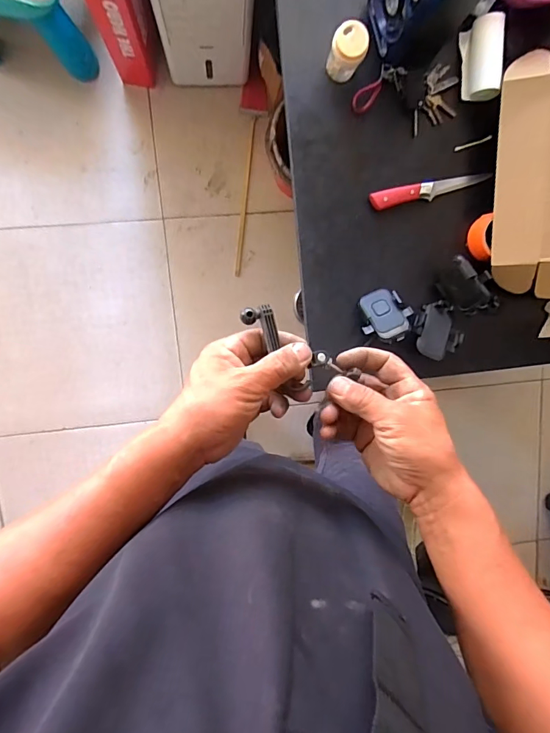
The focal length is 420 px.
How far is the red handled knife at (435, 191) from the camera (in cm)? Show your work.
Edge pixels: (368, 201), (490, 178)
True size parallel to the image plane ~ 23.5 cm
Size in the image = sqrt((490 - 368)**2 + (201 - 178)**2) = 124 px
Distance = focal length * true size / size in the image = 420 * 23.5 / 124 = 79.6 cm
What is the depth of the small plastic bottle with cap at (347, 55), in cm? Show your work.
Edge pixels: (357, 20), (336, 83)
True size parallel to the image plane ~ 11.3 cm
Size in the image = sqrt((357 - 336)**2 + (83 - 20)**2) = 66 px
Distance = focal length * true size / size in the image = 420 * 11.3 / 66 = 71.9 cm
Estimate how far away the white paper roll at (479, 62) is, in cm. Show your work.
Edge pixels: (486, 13), (483, 102)
True size parallel to the image plane ~ 15.8 cm
Size in the image = sqrt((486 - 483)**2 + (102 - 13)**2) = 89 px
Distance = focal length * true size / size in the image = 420 * 15.8 / 89 = 74.6 cm
